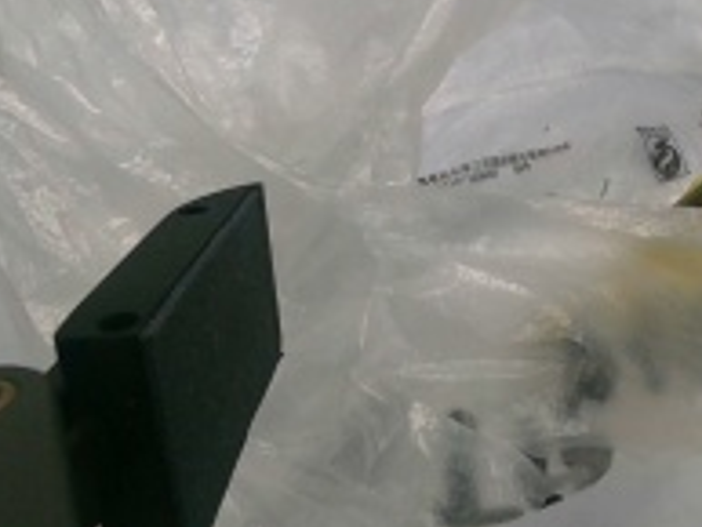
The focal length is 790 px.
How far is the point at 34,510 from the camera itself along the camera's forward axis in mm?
61

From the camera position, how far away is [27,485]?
64 mm

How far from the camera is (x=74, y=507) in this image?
0.061 m

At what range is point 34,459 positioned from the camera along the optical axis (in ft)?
0.218

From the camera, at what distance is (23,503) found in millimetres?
62

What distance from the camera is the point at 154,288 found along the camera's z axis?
80 millimetres

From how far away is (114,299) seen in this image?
0.079 metres
